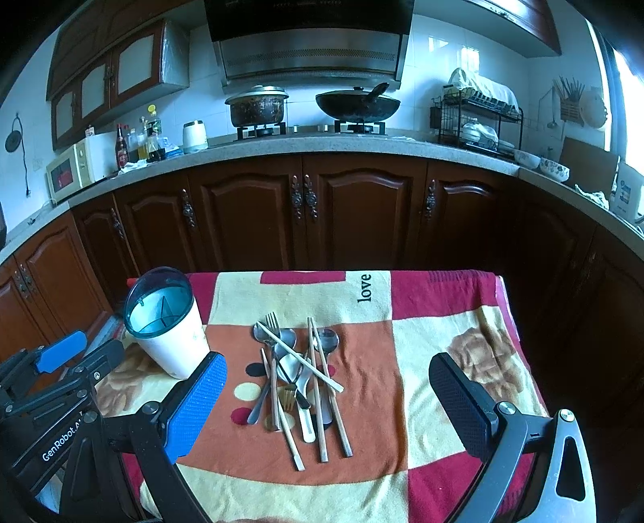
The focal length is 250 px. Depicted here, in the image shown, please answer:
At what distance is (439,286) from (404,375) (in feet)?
0.654

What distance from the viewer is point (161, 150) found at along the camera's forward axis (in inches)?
31.69

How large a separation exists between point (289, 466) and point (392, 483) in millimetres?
124

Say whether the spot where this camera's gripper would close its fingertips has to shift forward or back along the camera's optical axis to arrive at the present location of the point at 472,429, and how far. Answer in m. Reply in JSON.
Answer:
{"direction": "back", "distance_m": 0.064}

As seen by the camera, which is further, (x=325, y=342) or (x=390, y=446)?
(x=325, y=342)

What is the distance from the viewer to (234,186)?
0.730 meters

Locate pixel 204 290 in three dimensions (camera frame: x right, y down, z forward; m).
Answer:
(-0.242, 0.009, 0.460)

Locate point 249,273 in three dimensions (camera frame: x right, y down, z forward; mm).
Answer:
(-148, -23, 474)

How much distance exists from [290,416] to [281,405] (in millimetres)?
20

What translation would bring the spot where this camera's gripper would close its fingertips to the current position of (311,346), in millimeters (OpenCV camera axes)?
(-21, 57, 246)

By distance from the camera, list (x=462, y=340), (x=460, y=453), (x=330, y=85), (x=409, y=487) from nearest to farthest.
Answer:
(x=409, y=487) < (x=460, y=453) < (x=462, y=340) < (x=330, y=85)

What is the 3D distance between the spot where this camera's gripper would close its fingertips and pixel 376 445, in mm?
217

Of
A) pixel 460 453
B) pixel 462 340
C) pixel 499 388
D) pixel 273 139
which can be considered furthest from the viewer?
pixel 273 139

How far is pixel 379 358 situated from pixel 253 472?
0.252m

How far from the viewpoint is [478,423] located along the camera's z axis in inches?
2.46

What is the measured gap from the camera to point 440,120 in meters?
0.973

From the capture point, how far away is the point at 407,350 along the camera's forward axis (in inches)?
15.04

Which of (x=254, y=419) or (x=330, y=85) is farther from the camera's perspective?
(x=330, y=85)

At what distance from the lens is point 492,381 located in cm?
30.6

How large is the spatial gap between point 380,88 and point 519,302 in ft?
2.938

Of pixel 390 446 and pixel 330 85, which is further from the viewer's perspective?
pixel 330 85

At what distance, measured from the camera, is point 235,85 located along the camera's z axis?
885mm

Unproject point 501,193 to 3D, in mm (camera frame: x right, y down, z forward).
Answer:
(661, -343, 706)

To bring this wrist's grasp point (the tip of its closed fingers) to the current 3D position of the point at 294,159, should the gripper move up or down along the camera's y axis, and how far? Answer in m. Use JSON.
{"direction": "up", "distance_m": 0.419}

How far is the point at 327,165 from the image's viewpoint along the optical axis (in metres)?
0.695

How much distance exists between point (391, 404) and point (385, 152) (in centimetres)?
66.5

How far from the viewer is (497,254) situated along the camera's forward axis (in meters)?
0.851
